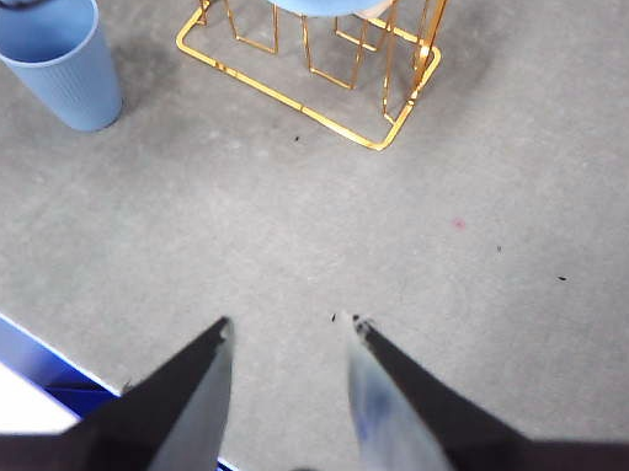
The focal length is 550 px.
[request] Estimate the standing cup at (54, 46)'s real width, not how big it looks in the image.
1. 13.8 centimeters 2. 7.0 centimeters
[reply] 2
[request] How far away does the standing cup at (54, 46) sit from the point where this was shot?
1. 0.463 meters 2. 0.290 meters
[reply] 1
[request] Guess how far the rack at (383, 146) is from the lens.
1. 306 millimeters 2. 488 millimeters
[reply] 2
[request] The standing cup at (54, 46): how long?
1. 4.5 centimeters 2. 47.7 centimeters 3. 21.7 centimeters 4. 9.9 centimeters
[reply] 4
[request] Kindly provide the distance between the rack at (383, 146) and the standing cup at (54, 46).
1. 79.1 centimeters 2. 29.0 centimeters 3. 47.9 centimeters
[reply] 2
